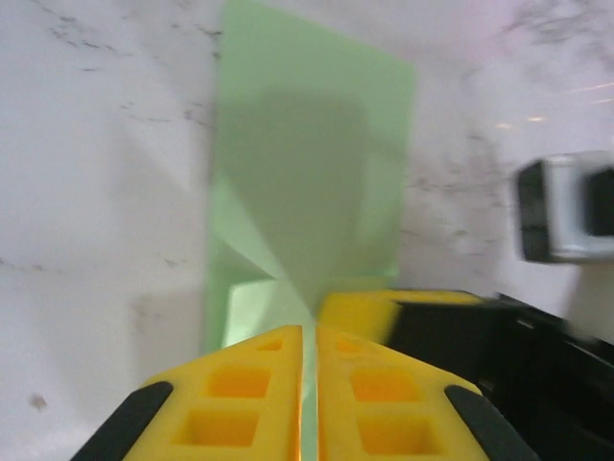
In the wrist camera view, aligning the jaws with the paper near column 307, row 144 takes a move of 0.2 cm to the left and 2.7 cm up.
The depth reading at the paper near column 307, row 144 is 15.5 cm.
